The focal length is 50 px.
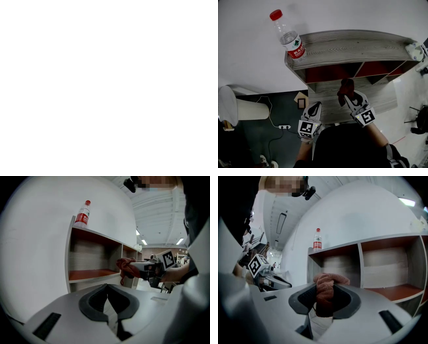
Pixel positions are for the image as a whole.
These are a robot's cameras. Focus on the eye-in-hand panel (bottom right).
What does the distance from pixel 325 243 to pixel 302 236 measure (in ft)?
2.10

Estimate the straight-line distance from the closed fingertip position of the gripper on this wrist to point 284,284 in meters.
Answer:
0.15

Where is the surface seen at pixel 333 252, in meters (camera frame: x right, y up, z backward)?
(0.051, 0.036, -0.270)

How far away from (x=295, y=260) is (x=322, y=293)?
97.6 cm

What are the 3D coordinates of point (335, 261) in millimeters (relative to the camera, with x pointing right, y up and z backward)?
(85, -19, -341)

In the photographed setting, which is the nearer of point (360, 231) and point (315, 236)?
point (360, 231)

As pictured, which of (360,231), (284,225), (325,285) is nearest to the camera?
(325,285)

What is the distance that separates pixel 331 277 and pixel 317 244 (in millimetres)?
293

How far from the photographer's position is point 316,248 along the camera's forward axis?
34.0cm

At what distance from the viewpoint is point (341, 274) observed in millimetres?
300

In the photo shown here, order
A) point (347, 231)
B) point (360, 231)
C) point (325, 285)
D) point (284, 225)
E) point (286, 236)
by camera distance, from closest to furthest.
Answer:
point (325, 285)
point (360, 231)
point (347, 231)
point (284, 225)
point (286, 236)

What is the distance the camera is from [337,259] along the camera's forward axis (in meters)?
0.34

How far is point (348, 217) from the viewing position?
1.029 feet

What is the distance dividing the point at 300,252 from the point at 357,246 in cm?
81.5

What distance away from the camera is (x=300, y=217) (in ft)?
4.54

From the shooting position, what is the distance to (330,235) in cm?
41.5

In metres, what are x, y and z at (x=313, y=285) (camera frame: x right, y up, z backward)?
(-0.021, -0.052, -0.089)

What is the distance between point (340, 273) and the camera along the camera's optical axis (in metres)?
0.31

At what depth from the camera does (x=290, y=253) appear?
4.051 feet

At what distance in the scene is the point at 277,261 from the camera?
9.811 ft

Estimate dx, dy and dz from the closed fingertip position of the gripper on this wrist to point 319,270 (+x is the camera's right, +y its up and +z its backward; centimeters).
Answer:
(-3.1, -4.9, -29.8)

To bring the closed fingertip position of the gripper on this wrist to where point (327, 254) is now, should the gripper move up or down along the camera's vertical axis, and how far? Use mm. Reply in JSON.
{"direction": "up", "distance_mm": 82}

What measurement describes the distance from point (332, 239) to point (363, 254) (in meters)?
0.26

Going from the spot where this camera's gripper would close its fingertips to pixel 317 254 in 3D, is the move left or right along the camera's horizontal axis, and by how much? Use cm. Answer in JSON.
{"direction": "left", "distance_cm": 3.7}

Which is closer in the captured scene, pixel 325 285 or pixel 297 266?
pixel 325 285

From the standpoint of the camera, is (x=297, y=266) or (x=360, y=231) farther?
(x=297, y=266)

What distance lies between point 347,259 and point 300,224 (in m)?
1.53
